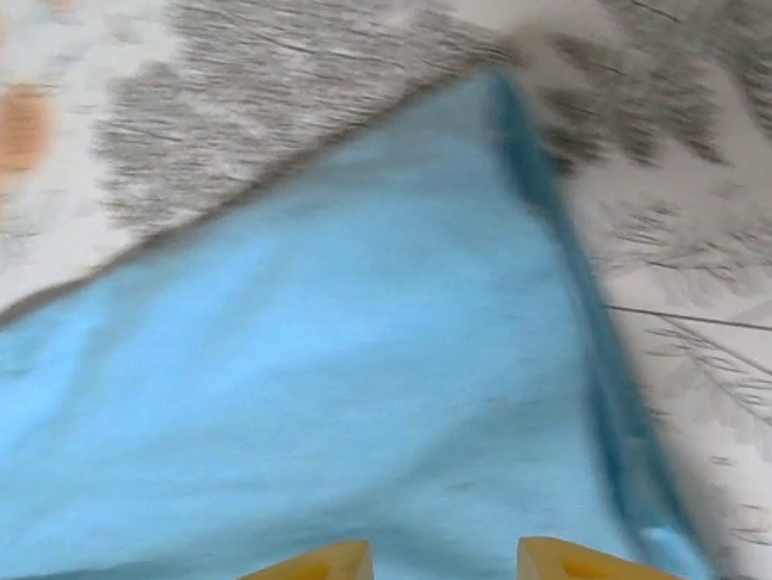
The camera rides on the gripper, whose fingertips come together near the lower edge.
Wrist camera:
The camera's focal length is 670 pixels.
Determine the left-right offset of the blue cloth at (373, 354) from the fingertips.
Left 0.017 meters
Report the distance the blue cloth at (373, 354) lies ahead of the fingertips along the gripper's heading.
About 0.087 meters
